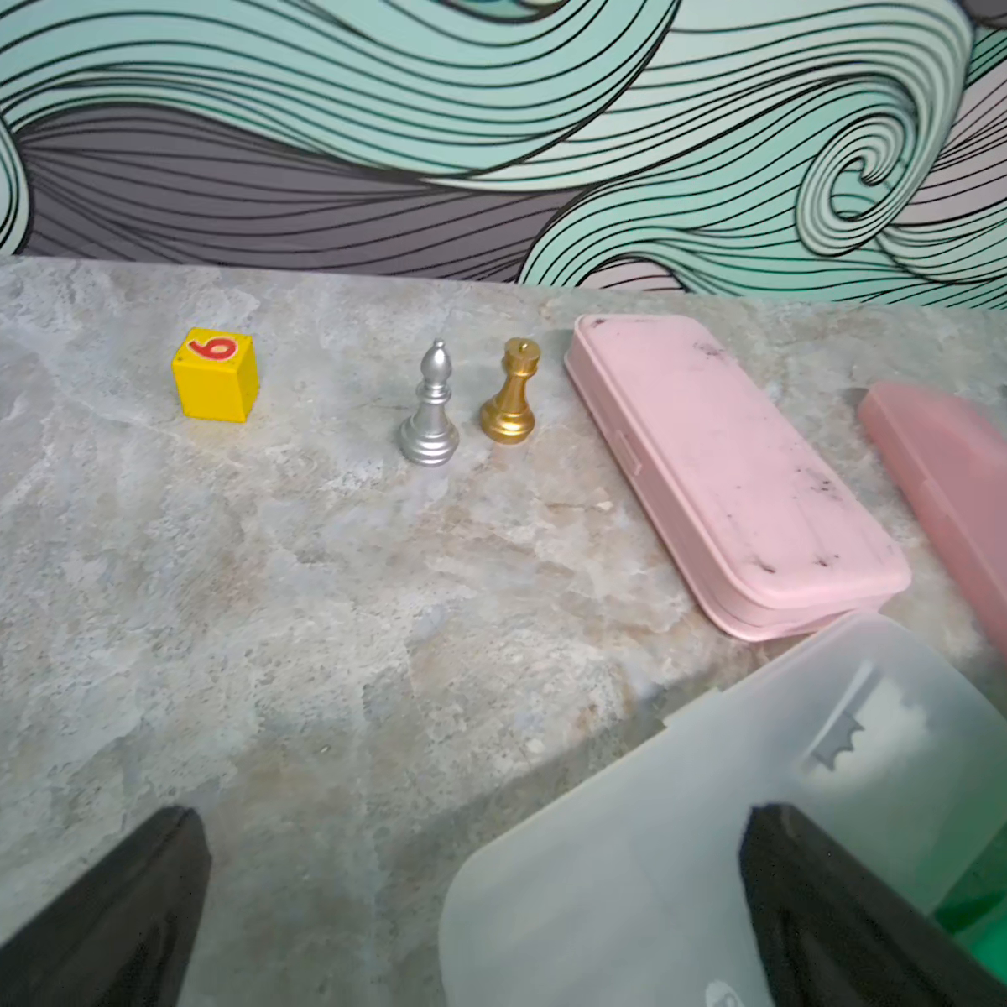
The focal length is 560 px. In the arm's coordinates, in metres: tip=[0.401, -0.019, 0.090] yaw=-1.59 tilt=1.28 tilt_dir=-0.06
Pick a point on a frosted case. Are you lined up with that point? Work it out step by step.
Frosted case: pixel (727, 811)
Spot straight below the gripper: (443, 938)
Offset right in the picture: about 0.090 m
Offset up in the picture: about 0.034 m
Picture right, in the arm's axes = (cos(yaw), sin(yaw)) = (cos(-1.59), sin(-1.59)) = (-0.019, -1.000)
Picture up, in the arm's axes = (-sin(yaw), cos(yaw)) = (1.000, -0.019)
Move = offset right * picture right + offset up * picture up = 0.090 * (-0.019, -1.000) + 0.034 * (1.000, -0.019) = (0.032, -0.091) m
Goal = tip + move = (0.401, -0.019) + (0.032, -0.091) = (0.433, -0.110) m
Distance to move = sqrt(0.032^2 + (-0.091)^2) = 0.096 m
Lined up (within 0.02 m)? 0.096 >= 0.02, so no
